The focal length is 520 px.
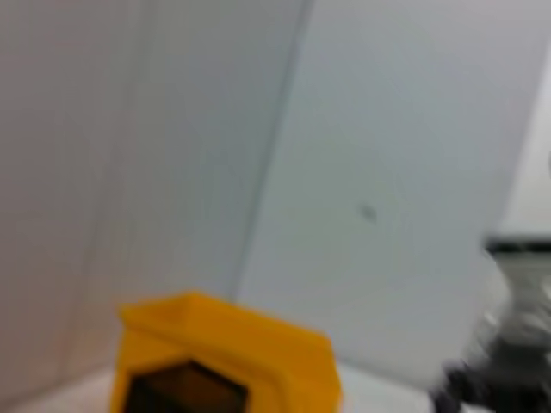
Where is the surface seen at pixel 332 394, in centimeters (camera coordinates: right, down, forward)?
(6.7, 20.0, 56.8)

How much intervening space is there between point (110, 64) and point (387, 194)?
0.501 m

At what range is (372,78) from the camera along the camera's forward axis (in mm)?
876

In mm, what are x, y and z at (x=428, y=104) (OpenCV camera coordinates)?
(254, -167, 847)

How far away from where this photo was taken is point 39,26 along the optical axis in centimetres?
44.4

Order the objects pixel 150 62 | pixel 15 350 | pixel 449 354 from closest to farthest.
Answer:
pixel 15 350 < pixel 150 62 < pixel 449 354

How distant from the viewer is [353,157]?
88.2cm

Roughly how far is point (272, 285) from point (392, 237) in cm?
22.4

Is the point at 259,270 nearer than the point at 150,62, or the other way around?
the point at 150,62

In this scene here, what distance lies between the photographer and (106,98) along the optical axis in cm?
53.8

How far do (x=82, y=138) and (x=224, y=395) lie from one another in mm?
280

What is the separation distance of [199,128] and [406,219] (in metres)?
0.371

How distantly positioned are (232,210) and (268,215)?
0.095m

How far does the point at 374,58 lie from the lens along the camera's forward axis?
876 mm

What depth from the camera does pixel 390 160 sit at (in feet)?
2.831

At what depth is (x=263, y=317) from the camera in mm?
600

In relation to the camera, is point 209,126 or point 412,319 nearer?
point 209,126

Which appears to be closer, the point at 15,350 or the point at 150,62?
the point at 15,350

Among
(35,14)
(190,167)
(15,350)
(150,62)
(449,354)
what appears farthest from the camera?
(449,354)

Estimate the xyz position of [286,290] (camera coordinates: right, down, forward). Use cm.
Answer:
(2.8, 14.3, 91.6)

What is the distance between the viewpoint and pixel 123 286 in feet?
2.089

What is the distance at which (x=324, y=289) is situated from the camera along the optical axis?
0.894 m

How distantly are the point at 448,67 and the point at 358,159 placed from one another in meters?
0.199
